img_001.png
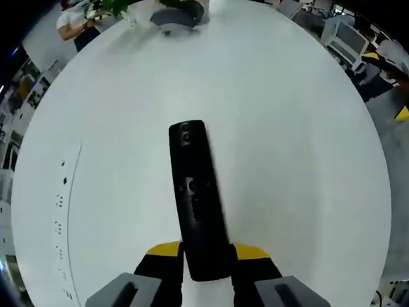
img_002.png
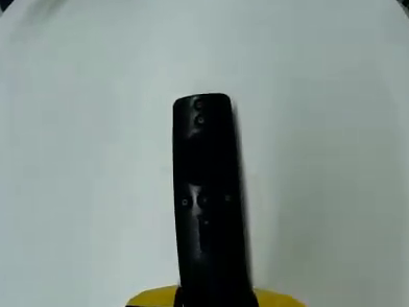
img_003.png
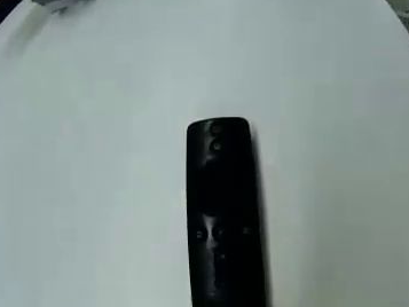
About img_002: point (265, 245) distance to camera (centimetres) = 12.3
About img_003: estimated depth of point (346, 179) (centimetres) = 13.2
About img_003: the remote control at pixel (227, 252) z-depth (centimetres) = 10.3
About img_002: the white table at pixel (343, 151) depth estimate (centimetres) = 13.2
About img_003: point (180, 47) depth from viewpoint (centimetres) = 20.5
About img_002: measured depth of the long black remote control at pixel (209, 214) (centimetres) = 11.0
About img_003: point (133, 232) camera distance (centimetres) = 14.3
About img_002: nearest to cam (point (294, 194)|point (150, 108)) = point (294, 194)
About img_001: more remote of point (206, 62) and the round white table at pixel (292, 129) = point (206, 62)
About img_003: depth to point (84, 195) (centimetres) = 16.2
